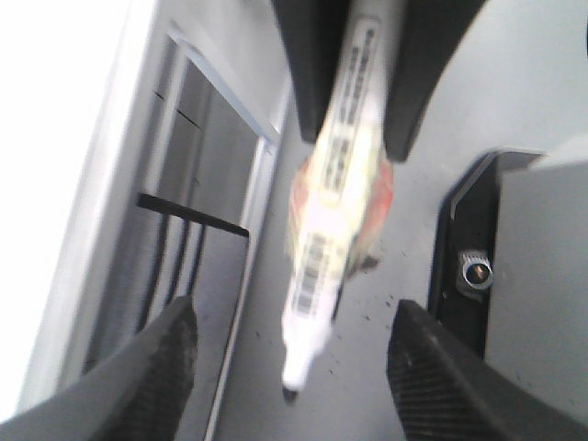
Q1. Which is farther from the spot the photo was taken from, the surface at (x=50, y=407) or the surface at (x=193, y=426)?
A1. surface at (x=193, y=426)

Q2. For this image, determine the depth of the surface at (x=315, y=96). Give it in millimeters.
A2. 105

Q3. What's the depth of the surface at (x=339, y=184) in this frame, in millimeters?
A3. 108

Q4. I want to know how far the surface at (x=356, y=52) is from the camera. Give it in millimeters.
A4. 96

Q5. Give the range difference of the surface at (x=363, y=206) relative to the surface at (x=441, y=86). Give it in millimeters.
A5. -971

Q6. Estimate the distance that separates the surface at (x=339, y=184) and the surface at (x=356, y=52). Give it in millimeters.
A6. 30

